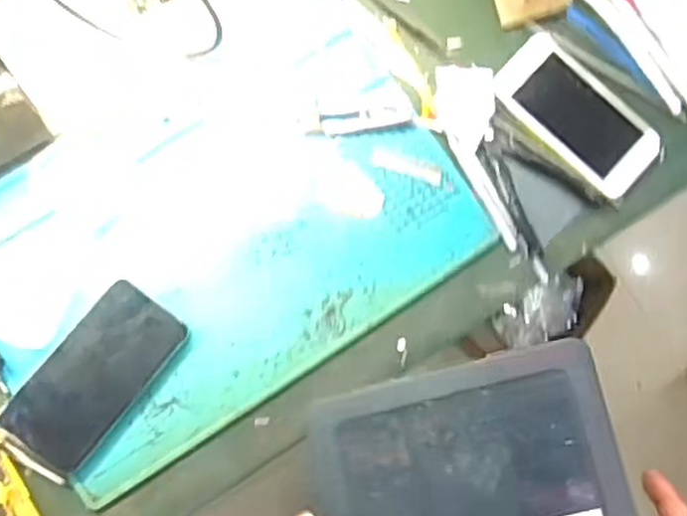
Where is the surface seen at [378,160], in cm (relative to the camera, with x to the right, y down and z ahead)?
(2.9, -7.4, 60.9)

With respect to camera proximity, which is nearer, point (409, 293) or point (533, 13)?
point (409, 293)

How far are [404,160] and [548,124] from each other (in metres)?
0.118

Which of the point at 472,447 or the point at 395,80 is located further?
the point at 395,80

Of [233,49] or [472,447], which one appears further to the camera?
[233,49]

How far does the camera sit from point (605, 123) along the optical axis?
622 millimetres

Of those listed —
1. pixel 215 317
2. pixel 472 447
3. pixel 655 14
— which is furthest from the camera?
pixel 655 14

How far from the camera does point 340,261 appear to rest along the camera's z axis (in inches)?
23.15

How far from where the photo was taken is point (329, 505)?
469mm

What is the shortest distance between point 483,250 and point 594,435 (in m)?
0.201

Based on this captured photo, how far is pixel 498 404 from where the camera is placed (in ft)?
1.555

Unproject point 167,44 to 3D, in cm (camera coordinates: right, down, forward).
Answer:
(-13.6, -16.2, 62.0)

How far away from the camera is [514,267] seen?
59.6 centimetres

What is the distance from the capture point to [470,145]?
0.614 m

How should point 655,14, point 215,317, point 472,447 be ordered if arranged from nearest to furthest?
point 472,447 → point 215,317 → point 655,14

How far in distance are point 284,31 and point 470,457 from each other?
36.8 cm

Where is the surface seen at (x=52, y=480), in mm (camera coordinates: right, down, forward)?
(-214, 165, 537)

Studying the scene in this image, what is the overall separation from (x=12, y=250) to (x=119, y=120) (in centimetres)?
12.6

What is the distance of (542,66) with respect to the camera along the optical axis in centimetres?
62.8

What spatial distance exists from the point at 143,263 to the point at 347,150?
0.183 m

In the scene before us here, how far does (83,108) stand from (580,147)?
0.387m

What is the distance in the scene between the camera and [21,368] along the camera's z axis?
55.2 centimetres

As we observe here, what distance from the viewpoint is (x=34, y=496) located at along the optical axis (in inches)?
20.89
